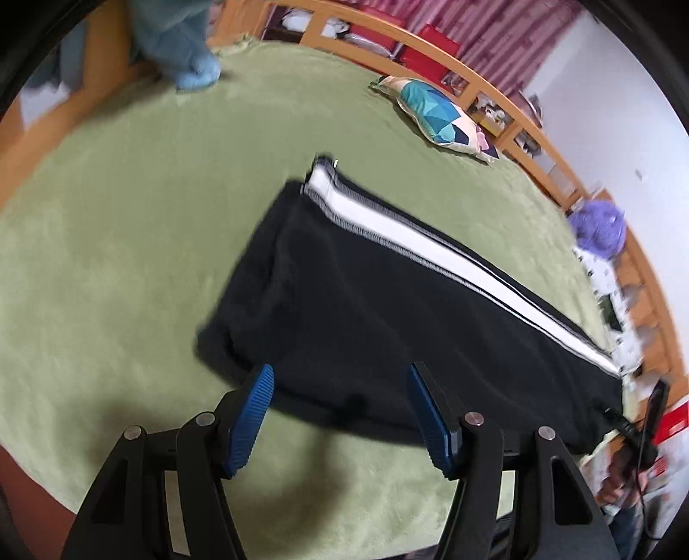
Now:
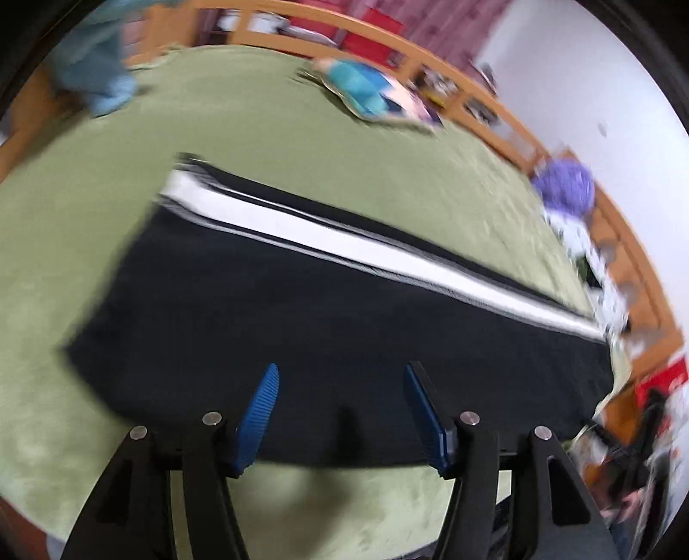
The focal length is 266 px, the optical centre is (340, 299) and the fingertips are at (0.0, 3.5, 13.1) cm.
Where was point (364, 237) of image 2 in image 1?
[456, 253]
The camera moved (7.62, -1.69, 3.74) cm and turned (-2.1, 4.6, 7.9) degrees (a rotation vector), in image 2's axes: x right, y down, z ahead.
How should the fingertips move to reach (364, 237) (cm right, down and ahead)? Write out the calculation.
Same point in image 1: (456, 253)
Lens distortion: too large to triangulate
Depth by eye ≈ 26.3 cm
Right of the camera = (x - centre x) * depth / focal length = (364 - 340) * 26.3 / 266 = 2.4 cm
Down from the camera = (y - centre y) * depth / focal length = (237 - 299) * 26.3 / 266 = -6.1 cm
From the fingertips = (right, down, depth) - fingertips = (2.4, -6.1, 26.3) - (0.0, 3.5, 13.1) = (2.4, -9.6, 13.2) cm
If I closed now, would that point be between the fingertips? no
